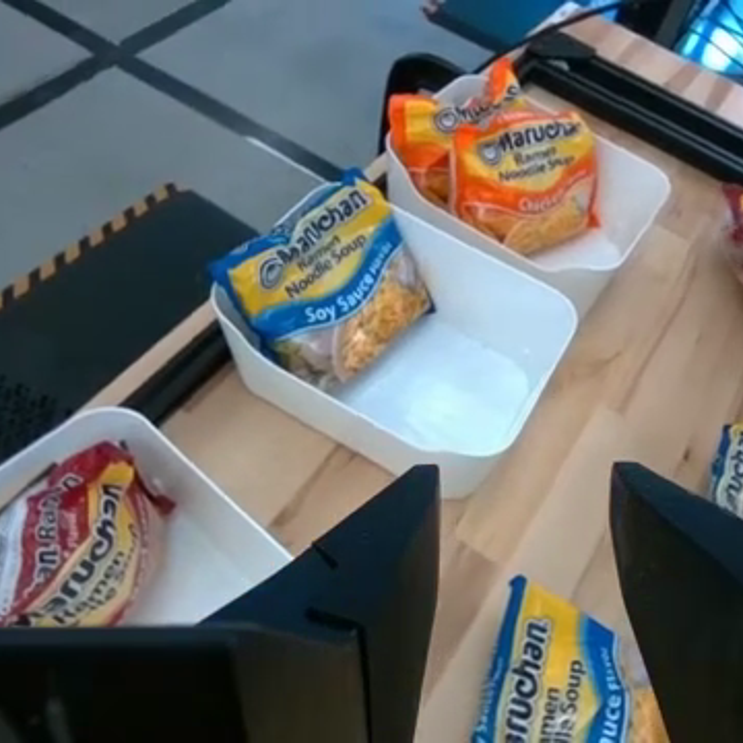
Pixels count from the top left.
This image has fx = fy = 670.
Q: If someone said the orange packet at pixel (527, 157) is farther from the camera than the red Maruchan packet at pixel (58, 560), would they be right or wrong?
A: Right.
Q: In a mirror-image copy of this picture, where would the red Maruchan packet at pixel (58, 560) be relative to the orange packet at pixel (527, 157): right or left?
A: Right.
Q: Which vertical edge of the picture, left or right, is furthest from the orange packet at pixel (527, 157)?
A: Left.
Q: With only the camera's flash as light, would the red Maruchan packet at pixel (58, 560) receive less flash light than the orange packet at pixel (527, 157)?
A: No.
